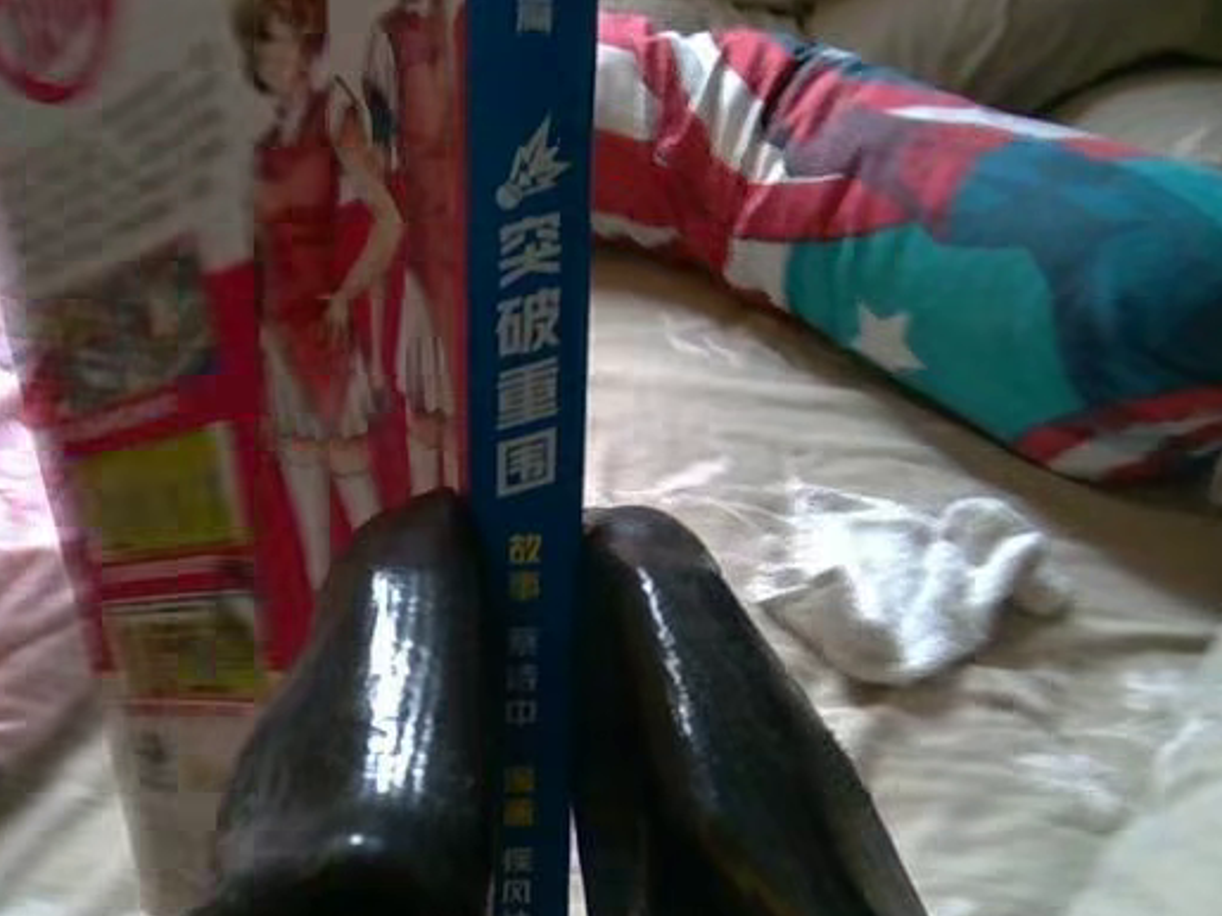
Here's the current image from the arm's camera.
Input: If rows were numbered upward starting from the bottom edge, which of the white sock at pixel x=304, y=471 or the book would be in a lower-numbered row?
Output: the white sock
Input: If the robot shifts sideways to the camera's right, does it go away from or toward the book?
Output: away from
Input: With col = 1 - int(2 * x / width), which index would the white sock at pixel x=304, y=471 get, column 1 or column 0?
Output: column 1
